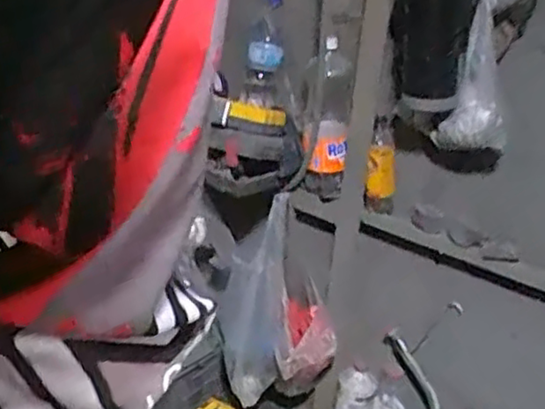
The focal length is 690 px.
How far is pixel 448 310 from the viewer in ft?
4.34

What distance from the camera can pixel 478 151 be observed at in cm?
107.1

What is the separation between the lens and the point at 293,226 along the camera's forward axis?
1.38 m

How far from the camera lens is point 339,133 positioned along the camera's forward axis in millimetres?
1242

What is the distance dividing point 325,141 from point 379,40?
200mm

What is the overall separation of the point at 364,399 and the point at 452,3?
0.78m

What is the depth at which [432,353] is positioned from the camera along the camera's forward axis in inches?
52.65

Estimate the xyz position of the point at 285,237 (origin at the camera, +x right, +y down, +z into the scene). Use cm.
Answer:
(2.6, 6.6, 138.2)

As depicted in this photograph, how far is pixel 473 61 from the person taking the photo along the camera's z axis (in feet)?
3.53

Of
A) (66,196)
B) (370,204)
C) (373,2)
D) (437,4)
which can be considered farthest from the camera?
(370,204)

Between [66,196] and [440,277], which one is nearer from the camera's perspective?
[66,196]

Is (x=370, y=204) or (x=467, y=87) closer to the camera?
(x=467, y=87)

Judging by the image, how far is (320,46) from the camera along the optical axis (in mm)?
1234

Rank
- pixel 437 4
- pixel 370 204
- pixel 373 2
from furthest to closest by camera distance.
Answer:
pixel 370 204, pixel 373 2, pixel 437 4

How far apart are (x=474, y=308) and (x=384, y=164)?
315mm

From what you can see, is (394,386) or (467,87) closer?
(467,87)

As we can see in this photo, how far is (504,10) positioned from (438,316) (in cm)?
57.8

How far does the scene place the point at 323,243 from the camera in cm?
135.2

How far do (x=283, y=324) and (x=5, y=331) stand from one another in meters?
1.08

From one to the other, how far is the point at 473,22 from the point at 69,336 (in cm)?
91.3

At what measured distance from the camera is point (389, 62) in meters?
1.18

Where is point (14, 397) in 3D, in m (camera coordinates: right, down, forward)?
(-0.100, 0.075, 0.270)

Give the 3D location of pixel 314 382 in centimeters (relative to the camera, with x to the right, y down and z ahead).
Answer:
(9.0, 38.1, 148.3)
